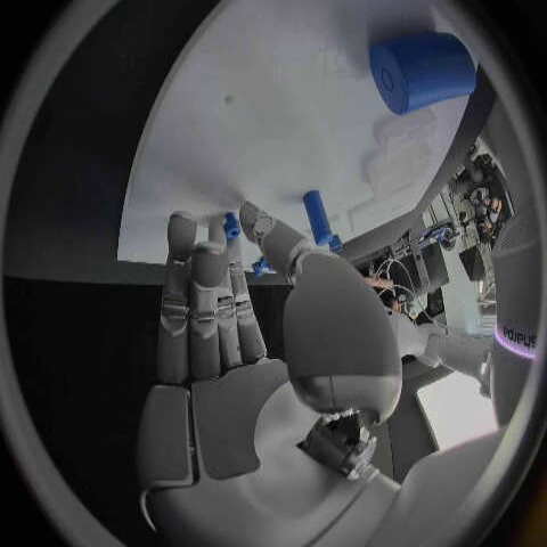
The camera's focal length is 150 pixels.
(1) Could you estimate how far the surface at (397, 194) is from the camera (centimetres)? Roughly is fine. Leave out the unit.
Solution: 17
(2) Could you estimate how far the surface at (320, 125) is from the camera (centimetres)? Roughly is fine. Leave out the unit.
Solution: 8
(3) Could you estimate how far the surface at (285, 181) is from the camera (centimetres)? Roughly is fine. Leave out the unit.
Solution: 13
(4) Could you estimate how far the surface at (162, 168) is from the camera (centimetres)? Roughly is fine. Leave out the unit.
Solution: 8
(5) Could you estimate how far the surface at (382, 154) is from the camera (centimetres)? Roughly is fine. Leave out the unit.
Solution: 11
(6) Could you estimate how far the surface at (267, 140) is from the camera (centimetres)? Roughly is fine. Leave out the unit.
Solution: 9
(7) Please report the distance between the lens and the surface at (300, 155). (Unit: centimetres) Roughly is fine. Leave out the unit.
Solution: 10
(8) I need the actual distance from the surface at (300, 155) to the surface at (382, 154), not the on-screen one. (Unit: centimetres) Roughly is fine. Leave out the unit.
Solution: 9
